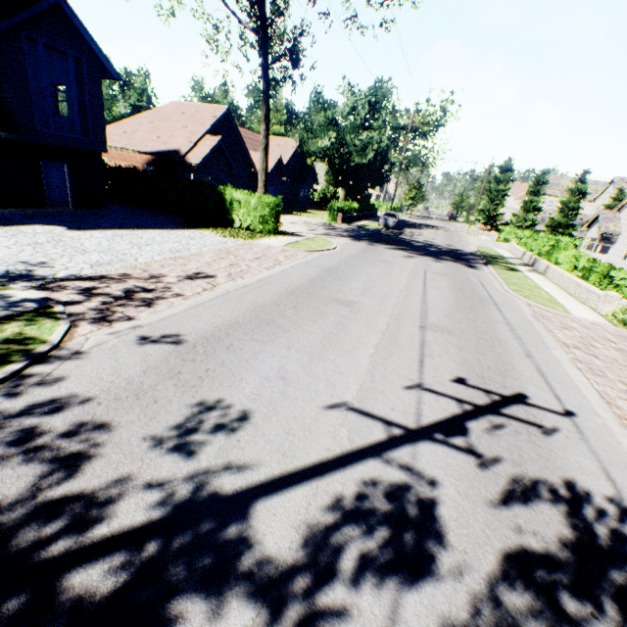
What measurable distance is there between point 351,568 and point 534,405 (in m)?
4.94

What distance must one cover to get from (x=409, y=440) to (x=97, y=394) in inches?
179

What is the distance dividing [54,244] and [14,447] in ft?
32.0

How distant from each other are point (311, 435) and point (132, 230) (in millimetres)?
14084

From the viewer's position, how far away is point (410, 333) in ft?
27.2

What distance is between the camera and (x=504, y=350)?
26.9 ft

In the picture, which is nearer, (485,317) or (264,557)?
(264,557)

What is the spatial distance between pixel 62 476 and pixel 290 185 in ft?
135

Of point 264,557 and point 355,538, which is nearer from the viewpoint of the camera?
point 264,557

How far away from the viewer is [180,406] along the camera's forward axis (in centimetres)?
451

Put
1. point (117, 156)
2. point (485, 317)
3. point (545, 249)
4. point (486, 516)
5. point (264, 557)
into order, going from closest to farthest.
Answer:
point (264, 557), point (486, 516), point (485, 317), point (545, 249), point (117, 156)

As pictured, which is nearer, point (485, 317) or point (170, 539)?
point (170, 539)

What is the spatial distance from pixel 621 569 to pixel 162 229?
58.0 ft

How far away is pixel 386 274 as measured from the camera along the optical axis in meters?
14.0

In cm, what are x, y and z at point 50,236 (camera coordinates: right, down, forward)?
(-962, -281, 1147)

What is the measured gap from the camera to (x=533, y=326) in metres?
10.3

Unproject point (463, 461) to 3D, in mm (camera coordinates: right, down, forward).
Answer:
(2095, 2068, 4367)

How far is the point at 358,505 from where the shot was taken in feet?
11.6

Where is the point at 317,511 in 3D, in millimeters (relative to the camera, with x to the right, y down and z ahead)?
(48, 2141, 3383)

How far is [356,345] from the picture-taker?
282 inches

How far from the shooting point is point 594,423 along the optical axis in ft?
18.7

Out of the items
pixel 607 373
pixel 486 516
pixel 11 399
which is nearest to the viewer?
pixel 486 516

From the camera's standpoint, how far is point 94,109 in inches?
618
